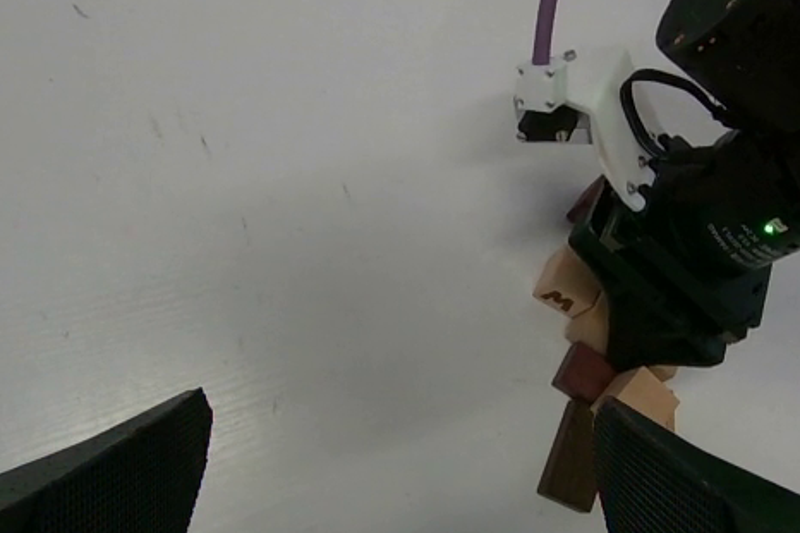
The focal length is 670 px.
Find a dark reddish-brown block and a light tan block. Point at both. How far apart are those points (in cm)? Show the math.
Dark reddish-brown block: pixel (584, 377), depth ≈ 39.8 cm
Light tan block: pixel (569, 287), depth ≈ 39.9 cm
Difference across the image ≈ 5.4 cm
Depth difference = 39.9 - 39.8 = 0.1 cm
Distance = √(difference across the image² + depth difference²) = √(5.4² + 0.1²) = 5.4 cm
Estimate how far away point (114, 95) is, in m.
0.387
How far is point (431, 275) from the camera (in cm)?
40.5
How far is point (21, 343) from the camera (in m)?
0.345
